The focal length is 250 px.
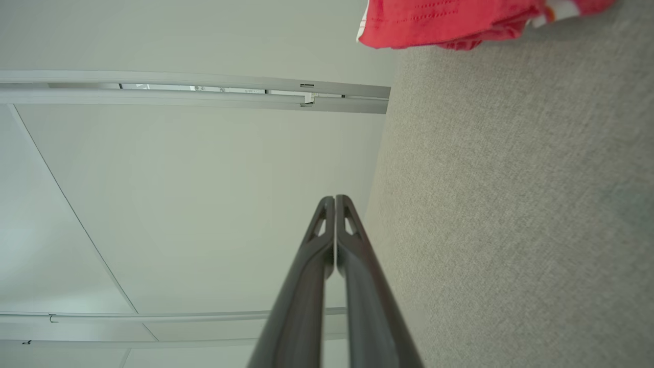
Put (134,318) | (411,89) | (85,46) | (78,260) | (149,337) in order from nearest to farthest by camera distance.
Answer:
(411,89) < (85,46) < (78,260) < (134,318) < (149,337)

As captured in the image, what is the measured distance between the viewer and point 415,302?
0.267m

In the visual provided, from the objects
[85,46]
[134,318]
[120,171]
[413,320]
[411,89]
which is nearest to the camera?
[413,320]

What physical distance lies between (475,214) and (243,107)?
63.4 cm

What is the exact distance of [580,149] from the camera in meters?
0.115

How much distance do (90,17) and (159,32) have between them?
15.1 centimetres

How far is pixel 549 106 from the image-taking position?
13.0 cm

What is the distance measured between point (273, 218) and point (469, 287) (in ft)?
2.508

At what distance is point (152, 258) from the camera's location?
3.120ft

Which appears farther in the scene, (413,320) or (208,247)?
(208,247)

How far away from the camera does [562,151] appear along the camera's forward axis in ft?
0.405

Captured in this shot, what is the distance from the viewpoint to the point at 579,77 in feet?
0.376

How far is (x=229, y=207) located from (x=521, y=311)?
829 millimetres

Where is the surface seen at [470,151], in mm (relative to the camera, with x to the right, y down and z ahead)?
(109, -24, 189)

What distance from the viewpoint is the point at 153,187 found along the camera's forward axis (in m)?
0.785

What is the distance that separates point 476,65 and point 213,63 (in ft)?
2.021

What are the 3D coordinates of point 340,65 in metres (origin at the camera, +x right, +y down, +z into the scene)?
(0.037, -0.300, 0.642)

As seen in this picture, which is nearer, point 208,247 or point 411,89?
point 411,89

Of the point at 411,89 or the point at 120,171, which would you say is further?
the point at 120,171

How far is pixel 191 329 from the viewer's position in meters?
1.236

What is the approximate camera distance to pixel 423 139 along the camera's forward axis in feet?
0.848

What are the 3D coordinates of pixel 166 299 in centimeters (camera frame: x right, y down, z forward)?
(-70.0, 51.4, 108.9)

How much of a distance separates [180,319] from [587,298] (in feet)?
4.741
